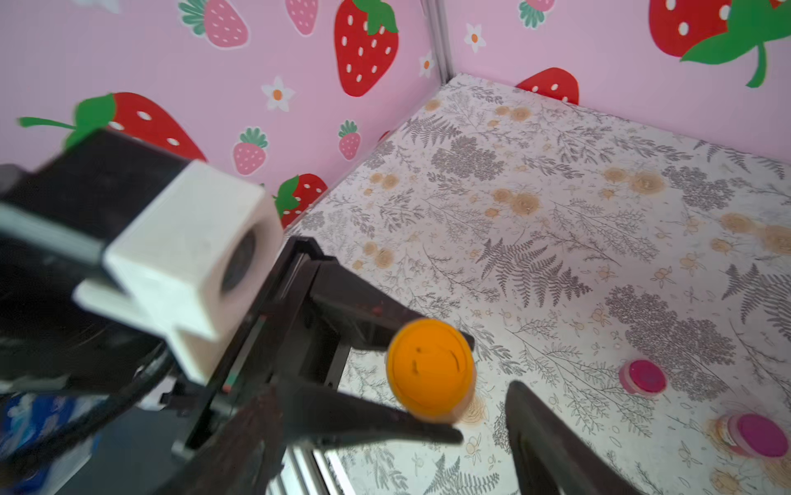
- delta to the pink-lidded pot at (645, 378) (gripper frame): 26.8 cm right, 16.3 cm down and 14.3 cm forward
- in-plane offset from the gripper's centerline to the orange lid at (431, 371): 1.4 cm right and 0.6 cm up
